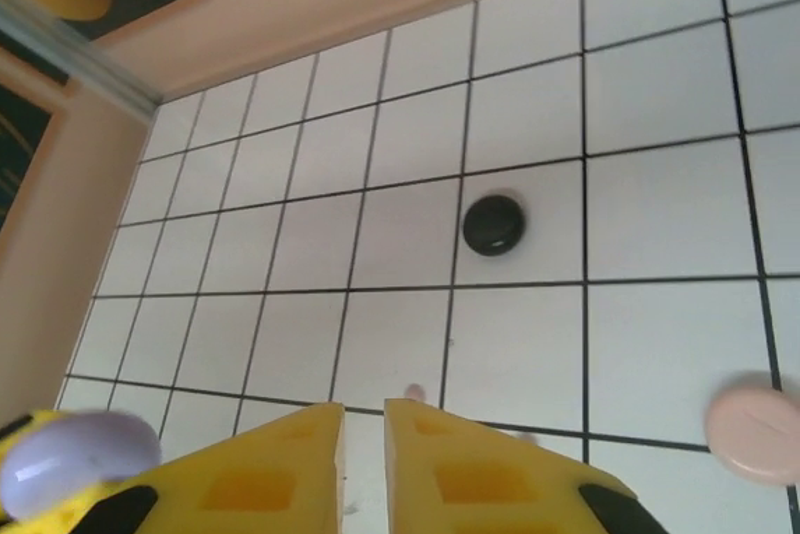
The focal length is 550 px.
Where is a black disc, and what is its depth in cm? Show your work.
Pixel: (493, 224)
Edges: (462, 225), (525, 225)
Size in the image = 525 - 462 = 63 px
Actual size: about 4.8 cm
Depth = focal length * actual size / size in the image = 550 * 4.8 / 63 = 41.9 cm
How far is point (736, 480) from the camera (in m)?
0.294
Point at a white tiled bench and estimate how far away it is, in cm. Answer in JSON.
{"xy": [662, 234], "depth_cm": 36.5}
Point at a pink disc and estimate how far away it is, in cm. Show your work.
Pixel: (756, 429)
Edges: (752, 387), (752, 480)
Size in the image = 480 - 387 = 93 px
Actual size: about 4.6 cm
Depth = focal length * actual size / size in the image = 550 * 4.6 / 93 = 27.2 cm
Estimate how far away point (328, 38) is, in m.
0.660
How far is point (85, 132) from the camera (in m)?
0.800
